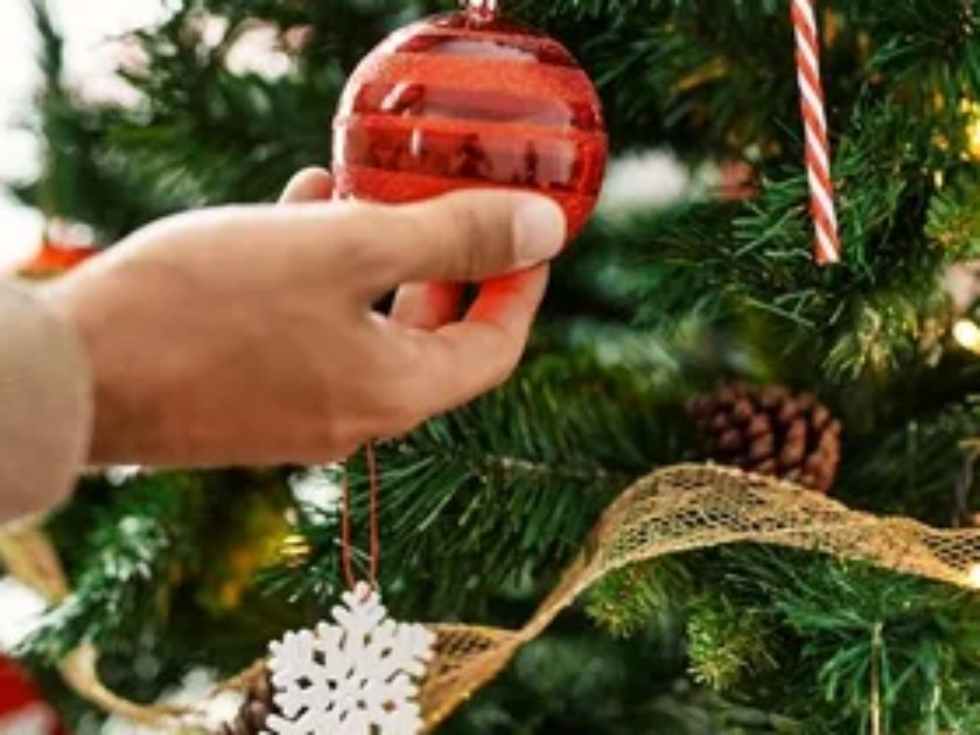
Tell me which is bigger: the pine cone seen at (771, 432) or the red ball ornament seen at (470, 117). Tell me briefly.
Probably the red ball ornament.
